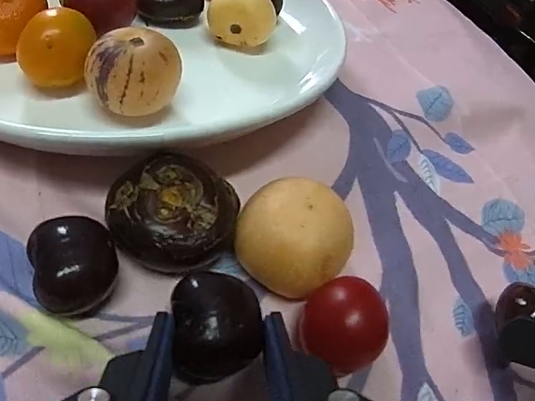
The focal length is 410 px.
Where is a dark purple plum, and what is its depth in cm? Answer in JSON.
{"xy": [217, 326], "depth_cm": 11.1}
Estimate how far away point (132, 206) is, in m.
0.135
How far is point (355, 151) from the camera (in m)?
0.198
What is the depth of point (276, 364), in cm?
9.8
